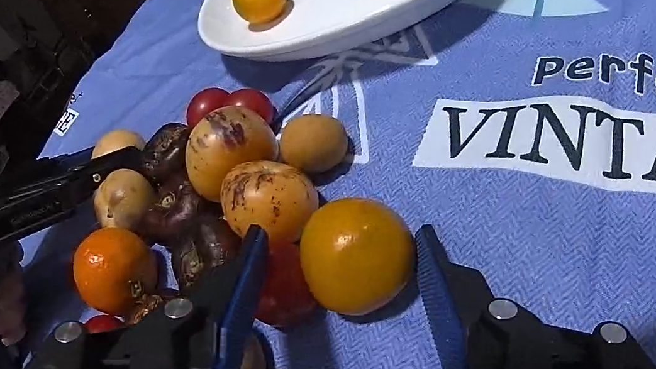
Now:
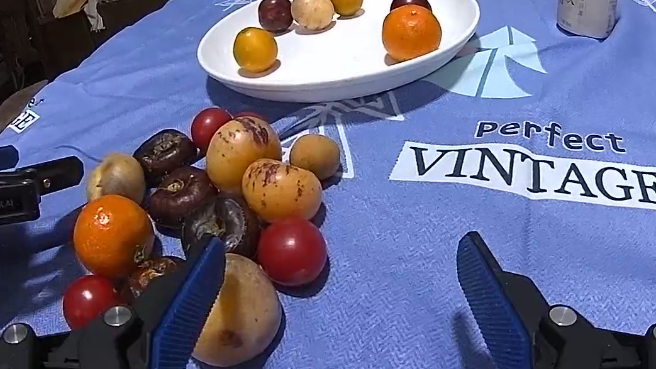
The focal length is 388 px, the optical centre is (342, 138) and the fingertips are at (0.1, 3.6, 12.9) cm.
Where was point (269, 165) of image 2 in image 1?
[241, 176]
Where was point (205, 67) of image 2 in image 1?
[203, 36]
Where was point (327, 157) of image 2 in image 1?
[323, 144]
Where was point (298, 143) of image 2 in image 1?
[287, 130]
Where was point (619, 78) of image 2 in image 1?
out of view
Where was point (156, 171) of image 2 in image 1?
[159, 177]
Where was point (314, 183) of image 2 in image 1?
[298, 192]
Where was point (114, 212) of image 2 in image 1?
[102, 249]
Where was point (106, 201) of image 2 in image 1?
[96, 234]
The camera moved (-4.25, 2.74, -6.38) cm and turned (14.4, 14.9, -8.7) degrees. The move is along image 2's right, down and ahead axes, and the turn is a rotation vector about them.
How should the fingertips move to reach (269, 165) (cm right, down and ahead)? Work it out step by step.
In image 1: (241, 176)
Lens distortion: small
Without the rotation = (241, 176) rotated by (-14.4, -14.9, 8.7) degrees = (99, 263)
Parallax in x = 99 - 269 = -170 px
Pixels from centre = 99 - 342 = -243 px
Depth = (focal length · move right - pixels from centre · move ahead) / parallax = (388 · (-4.25) - (-243) · (-6.38)) / (-170) = (-1649 - 1550.34) / (-170) = -3199.34 / (-170) = 18.8 cm
Right of the camera = (x - centre x) · depth / focal length = (269 - 342) · 18.8 / 388 = -3.5 cm
Down from the camera = (y - centre y) · depth / focal length = (165 - 138) · 18.8 / 388 = 1.3 cm
Offset = (right, down, depth) - fingertips = (-3.5, 1.3, 18.8) - (0.1, 3.6, 12.9) = (-3.6, -2.3, 5.9) cm
Between the fingers? no
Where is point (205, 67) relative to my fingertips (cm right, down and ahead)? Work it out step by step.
In image 1: (203, 36)
Lens distortion: small
Without the rotation = (203, 36) rotated by (-14.4, -14.9, 8.7) degrees = (96, 100)
Parallax in x = 96 - 205 = -109 px
Pixels from centre = 96 - 342 = -246 px
Depth = (focal length · move right - pixels from centre · move ahead) / parallax = (388 · (-4.25) - (-246) · (-6.38)) / (-109) = (-1649 - 1569.48) / (-109) = -3218.48 / (-109) = 29.5 cm
Right of the camera ≈ -11.0 cm
Down from the camera ≈ -5.7 cm
Offset = (right, down, depth) - fingertips = (-11.0, -5.7, 29.5) - (0.1, 3.6, 12.9) = (-11.1, -9.3, 16.6) cm
Between the fingers? no
